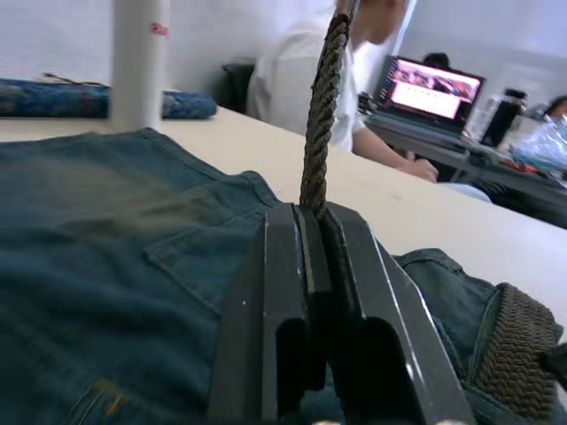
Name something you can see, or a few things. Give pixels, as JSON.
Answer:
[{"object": "seated person", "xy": [301, 72]}]

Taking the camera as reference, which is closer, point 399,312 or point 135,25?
point 399,312

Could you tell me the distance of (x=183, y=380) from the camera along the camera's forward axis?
15.8 cm

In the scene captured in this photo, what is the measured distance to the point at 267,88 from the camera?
83.0cm

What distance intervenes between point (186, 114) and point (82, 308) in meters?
0.454

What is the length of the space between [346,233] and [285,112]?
2.539ft

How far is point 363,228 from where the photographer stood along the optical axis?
74 millimetres

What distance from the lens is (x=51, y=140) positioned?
1.156ft

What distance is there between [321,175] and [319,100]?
2.1 centimetres

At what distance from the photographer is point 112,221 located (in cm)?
25.2

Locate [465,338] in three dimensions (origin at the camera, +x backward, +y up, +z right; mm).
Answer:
(-201, -76, 108)

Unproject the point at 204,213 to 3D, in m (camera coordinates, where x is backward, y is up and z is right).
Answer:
(-0.302, -0.004, -0.069)

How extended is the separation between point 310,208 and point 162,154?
1.177 ft

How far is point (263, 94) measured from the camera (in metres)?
0.841

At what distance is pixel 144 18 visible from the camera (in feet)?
1.313

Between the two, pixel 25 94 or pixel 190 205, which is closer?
pixel 190 205

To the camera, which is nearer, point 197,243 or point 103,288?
point 103,288

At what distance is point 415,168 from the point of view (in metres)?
0.949
